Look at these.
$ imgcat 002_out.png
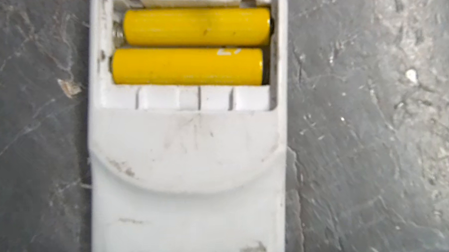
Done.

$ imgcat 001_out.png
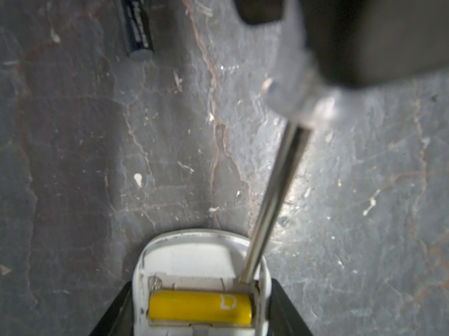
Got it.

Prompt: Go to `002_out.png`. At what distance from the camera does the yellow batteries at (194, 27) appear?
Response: 9.5cm.

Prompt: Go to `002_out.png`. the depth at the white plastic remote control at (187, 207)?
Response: 9.2cm.

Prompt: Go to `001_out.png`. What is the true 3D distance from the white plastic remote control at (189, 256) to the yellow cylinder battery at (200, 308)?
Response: 2.1cm.

